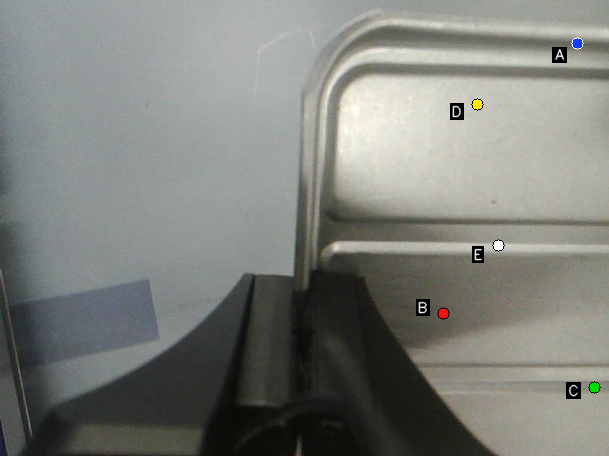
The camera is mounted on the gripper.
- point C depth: 14.1 cm.
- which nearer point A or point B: Point A.
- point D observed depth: 11.5 cm.
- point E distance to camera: 12.3 cm.
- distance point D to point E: 3.7 cm.
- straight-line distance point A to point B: 7.5 cm.
